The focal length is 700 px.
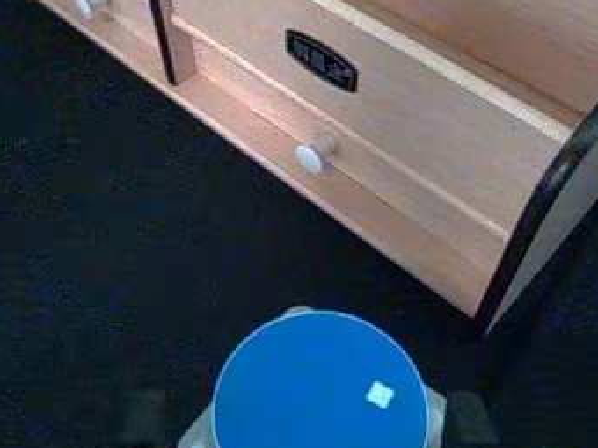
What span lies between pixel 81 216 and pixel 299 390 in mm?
140

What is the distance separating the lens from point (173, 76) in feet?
0.960

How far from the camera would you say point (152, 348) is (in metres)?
0.241

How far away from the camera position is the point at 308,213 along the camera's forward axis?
0.891ft

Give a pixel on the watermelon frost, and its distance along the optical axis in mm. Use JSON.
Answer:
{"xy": [324, 411], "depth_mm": 167}

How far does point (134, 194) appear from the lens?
27.7 centimetres

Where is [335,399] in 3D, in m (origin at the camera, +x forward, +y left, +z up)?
(0.168, -0.008, -0.042)

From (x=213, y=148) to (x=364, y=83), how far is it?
95 millimetres

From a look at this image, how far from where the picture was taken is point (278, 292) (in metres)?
0.252

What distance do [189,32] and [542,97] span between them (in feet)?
0.441

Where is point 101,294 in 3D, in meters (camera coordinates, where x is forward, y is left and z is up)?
(0.253, 0.073, -0.026)

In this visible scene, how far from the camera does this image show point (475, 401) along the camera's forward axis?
181 millimetres

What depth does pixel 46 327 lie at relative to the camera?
246mm

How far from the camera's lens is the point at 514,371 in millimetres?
235

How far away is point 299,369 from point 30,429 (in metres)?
0.108

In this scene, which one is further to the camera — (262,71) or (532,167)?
(262,71)

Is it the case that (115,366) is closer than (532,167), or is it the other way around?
(532,167)

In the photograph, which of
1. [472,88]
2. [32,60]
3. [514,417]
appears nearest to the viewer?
[472,88]
